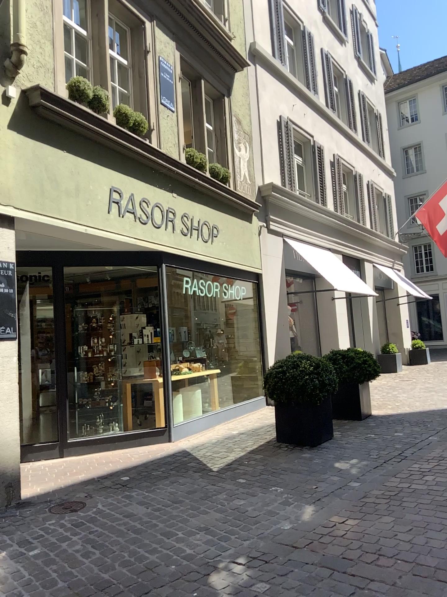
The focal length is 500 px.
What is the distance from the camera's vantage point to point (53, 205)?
4625 mm

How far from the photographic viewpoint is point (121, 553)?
10.1 feet

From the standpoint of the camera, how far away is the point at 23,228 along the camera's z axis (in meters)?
4.61

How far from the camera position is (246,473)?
459cm

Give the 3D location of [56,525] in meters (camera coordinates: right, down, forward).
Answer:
(-1.20, 1.62, 3.53)

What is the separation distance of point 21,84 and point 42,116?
0.36m

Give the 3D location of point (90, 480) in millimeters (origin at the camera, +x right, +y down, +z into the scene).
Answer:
(-1224, 1680, 4543)

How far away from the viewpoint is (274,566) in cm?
279

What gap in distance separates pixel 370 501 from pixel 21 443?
120 inches

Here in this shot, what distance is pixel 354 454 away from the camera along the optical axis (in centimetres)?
498

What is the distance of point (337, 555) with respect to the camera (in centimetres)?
284

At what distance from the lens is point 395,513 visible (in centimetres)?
339

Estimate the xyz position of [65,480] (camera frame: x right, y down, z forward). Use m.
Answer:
(-1.44, 1.66, 4.50)

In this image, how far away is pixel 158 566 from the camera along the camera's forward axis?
291cm
